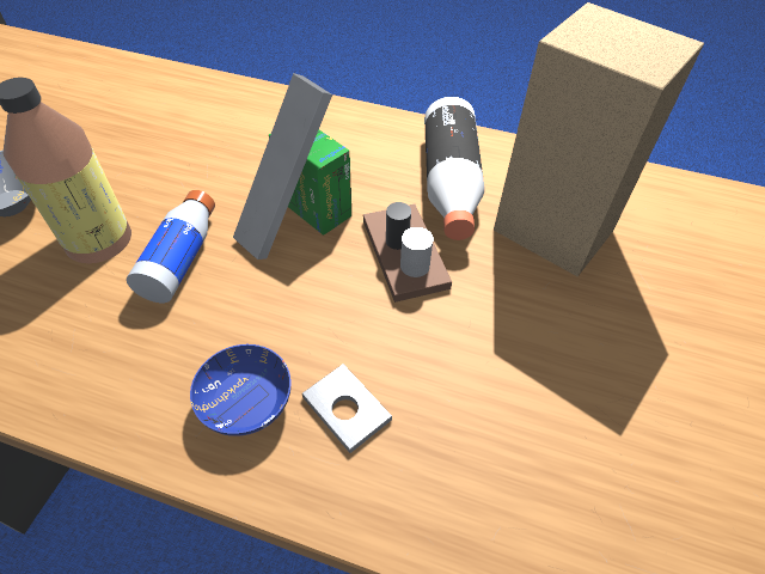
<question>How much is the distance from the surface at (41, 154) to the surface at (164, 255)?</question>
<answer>0.126 m</answer>
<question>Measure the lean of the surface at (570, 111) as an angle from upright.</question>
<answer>0°</answer>
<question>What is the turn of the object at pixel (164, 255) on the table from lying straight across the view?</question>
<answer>78°</answer>
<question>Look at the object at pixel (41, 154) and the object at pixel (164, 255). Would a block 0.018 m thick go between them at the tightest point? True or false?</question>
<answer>true</answer>
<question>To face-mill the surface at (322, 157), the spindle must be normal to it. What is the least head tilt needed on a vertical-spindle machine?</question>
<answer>1°</answer>
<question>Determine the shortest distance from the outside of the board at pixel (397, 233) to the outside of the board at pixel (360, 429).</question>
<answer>0.085 m</answer>
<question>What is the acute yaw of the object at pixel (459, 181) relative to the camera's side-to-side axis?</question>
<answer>89°</answer>
